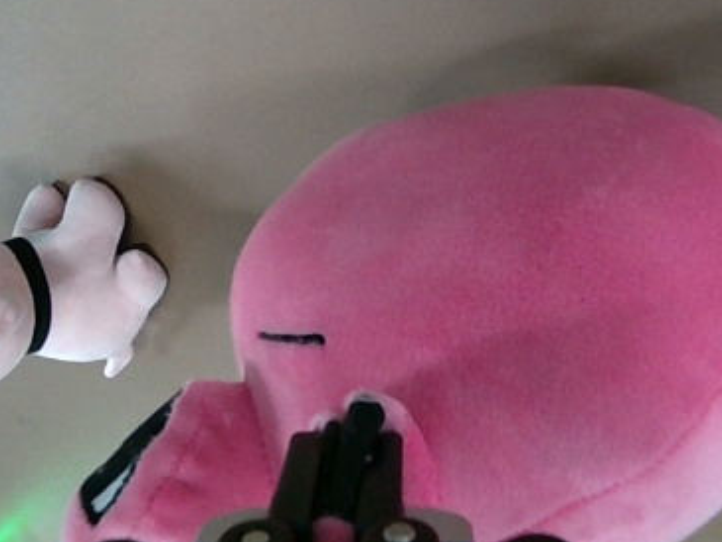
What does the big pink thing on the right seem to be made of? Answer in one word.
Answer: Fabric
I need to know which is nearer the camera, pixel (x=418, y=317) or pixel (x=52, y=400).
Answer: pixel (x=418, y=317)
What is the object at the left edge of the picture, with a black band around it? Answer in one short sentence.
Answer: It looks like a pale pink stuffed toy with stubby limbs.
what depth is pixel (x=10, y=226) at
Give it in inches. No need to be exact.
Answer: 24
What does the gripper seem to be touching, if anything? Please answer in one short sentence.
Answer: The gripper appears to be touching a pink plush toy.
